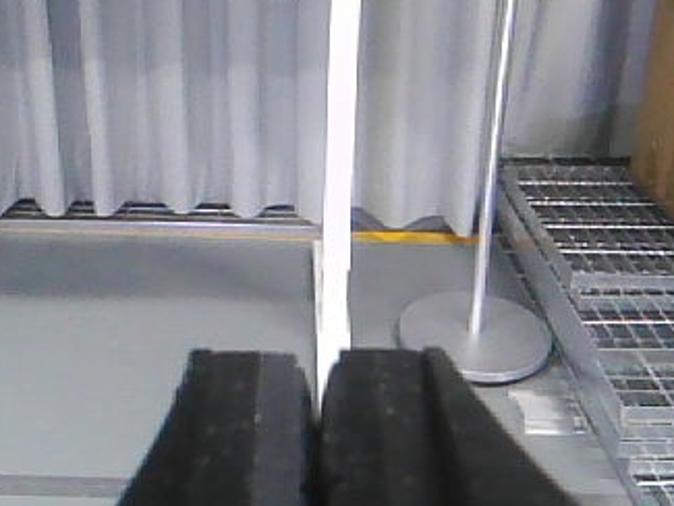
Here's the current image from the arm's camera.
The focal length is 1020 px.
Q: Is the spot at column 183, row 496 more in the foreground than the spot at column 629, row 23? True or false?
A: true
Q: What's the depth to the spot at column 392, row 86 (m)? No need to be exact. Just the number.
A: 2.1
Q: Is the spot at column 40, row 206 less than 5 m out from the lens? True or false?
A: true
